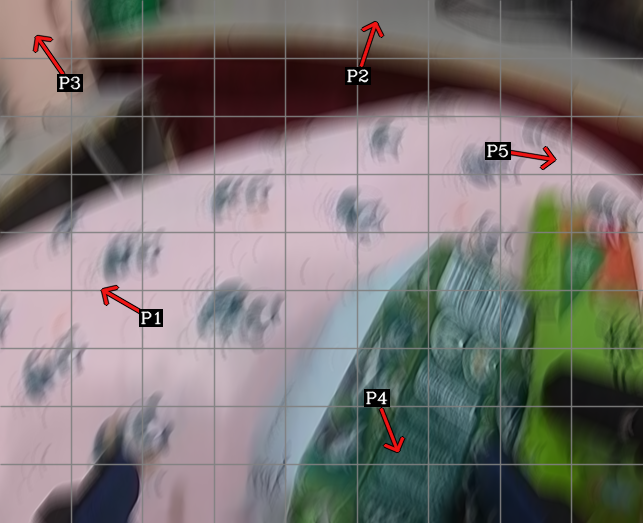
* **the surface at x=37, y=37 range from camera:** 436 mm
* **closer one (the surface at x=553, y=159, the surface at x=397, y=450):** The surface at x=397, y=450
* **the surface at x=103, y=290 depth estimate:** 209 mm
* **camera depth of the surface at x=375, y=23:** 428 mm
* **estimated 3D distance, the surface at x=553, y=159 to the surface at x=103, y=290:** 282 mm
